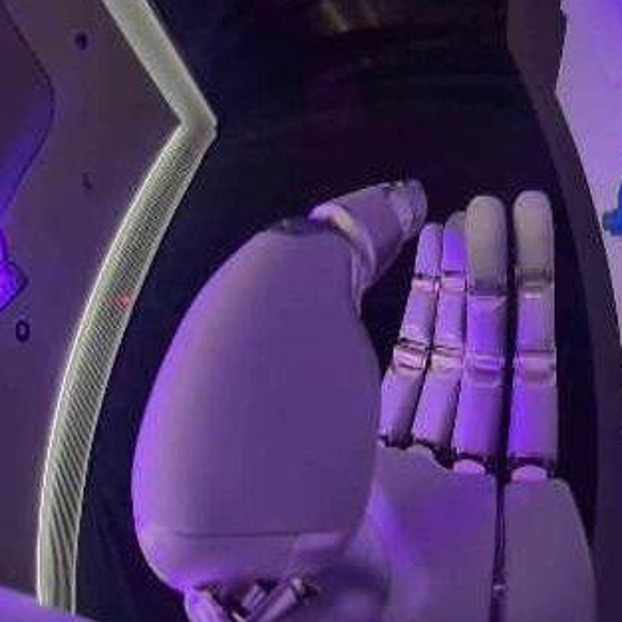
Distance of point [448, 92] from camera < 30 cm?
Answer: No.
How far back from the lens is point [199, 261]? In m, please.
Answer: Approx. 1.093 m.
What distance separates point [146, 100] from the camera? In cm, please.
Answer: Approx. 120.2 cm.
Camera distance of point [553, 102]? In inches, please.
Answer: Approx. 9.8 in.
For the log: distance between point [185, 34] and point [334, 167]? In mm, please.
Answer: Approx. 1281 mm.
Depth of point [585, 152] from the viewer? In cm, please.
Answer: Approx. 18.7 cm.
